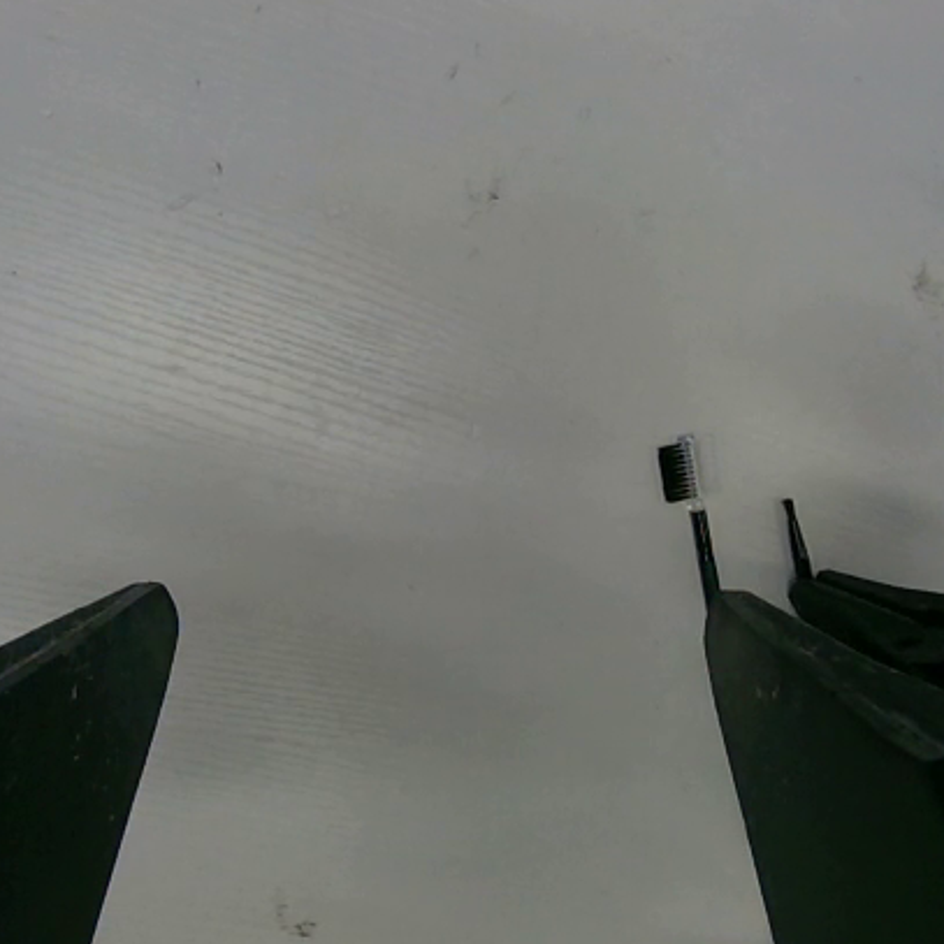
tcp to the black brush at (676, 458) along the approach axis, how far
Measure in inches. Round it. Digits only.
6
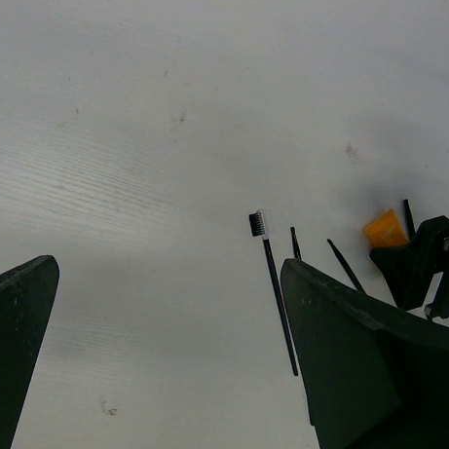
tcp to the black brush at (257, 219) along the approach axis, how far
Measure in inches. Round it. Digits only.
6
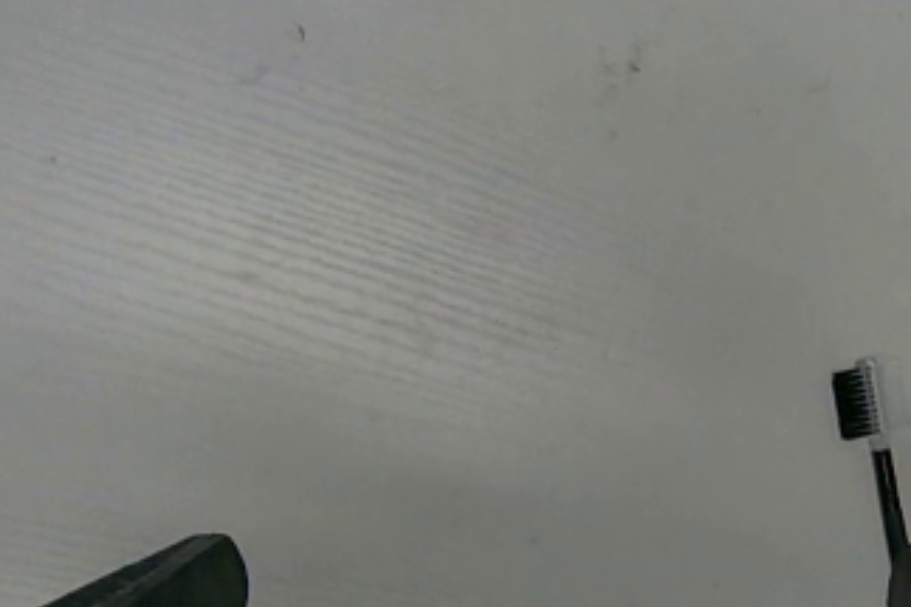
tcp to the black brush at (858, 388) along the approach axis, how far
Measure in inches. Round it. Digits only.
6
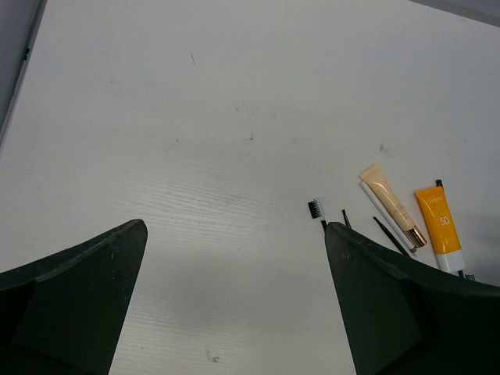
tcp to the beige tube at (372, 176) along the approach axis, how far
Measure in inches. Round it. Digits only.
8
